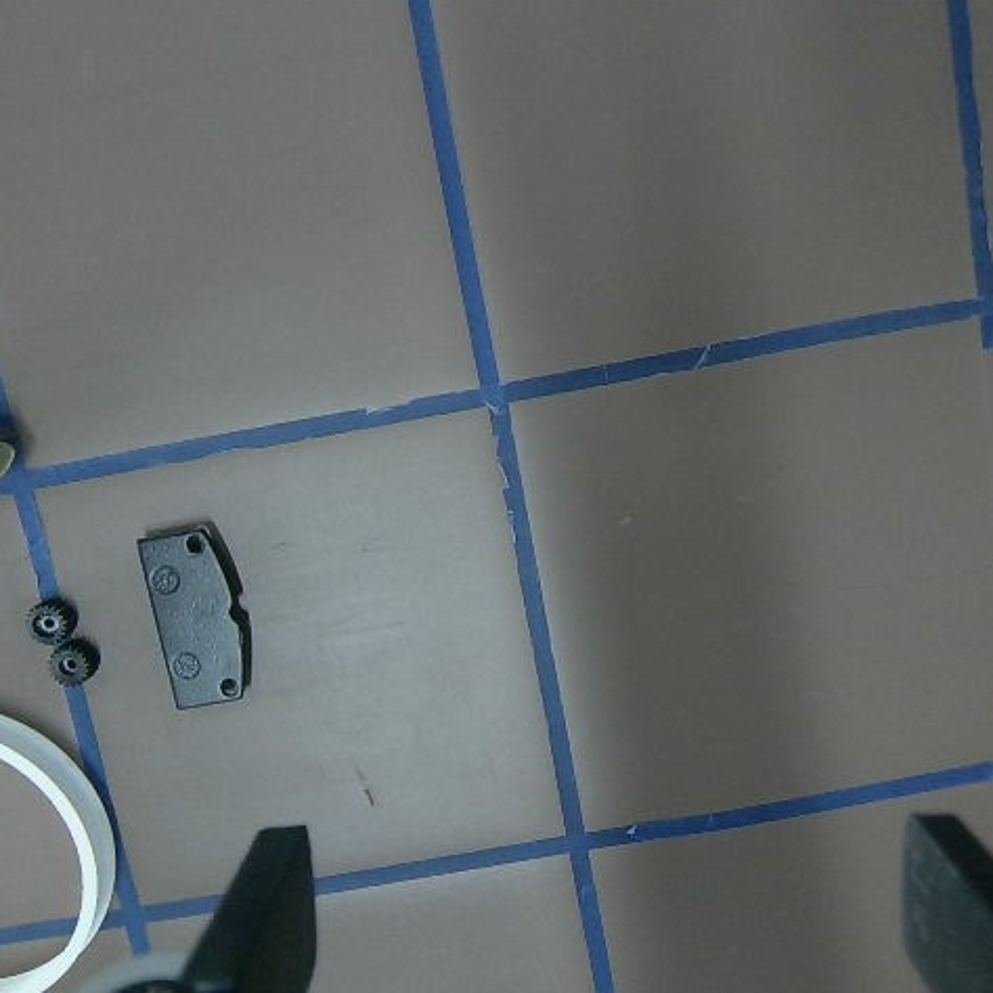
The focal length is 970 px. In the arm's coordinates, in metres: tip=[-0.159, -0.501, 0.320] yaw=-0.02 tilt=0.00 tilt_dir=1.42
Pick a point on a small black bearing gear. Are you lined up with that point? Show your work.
Small black bearing gear: pixel (51, 621)
Spot straight below the gripper: (555, 536)
Gap right in the image ≈ -0.254 m
Gap up in the image ≈ -0.038 m
Image right, in the arm's axes = (cos(yaw), sin(yaw)) = (cos(-0.02), sin(-0.02)) = (1.000, -0.020)
Image up, in the arm's axes = (-sin(yaw), cos(yaw)) = (0.020, 1.000)
Move = gap right × image right + gap up × image up = -0.254 × (1.000, -0.020) + (-0.038) × (0.020, 1.000) = (-0.255, -0.033) m
New position = tip + move = (-0.159, -0.501) + (-0.255, -0.033) = (-0.414, -0.534) m
Distance to move = √((-0.255)² + (-0.033)²) = 0.257 m
Lined up (within 0.02 m)? 0.257 ≥ 0.02, so no
